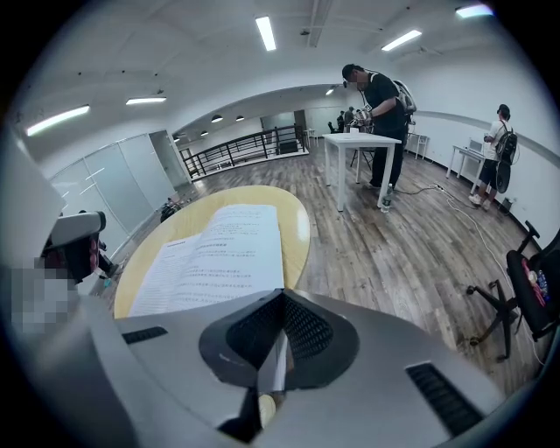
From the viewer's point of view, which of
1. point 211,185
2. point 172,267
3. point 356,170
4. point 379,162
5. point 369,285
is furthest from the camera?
point 211,185

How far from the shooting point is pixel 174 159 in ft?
12.850

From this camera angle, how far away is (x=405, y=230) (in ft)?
3.375

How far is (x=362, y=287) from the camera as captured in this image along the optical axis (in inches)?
30.82

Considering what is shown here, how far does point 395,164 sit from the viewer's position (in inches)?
49.31

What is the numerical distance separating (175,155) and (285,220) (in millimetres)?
6048

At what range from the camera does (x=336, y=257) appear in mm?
1013

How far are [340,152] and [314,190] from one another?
92.4 centimetres

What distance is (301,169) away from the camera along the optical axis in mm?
2869

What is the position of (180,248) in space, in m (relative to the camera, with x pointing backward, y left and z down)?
(-0.262, 0.237, 0.051)

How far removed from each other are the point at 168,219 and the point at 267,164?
387.4 centimetres

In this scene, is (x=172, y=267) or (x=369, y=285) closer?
(x=172, y=267)

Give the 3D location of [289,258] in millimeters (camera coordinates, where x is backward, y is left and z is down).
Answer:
(-209, -10, 51)

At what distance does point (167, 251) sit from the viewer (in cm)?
26.4

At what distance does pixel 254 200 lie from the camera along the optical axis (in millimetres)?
402

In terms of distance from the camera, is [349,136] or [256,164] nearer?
[349,136]

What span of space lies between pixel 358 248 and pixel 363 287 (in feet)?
1.165
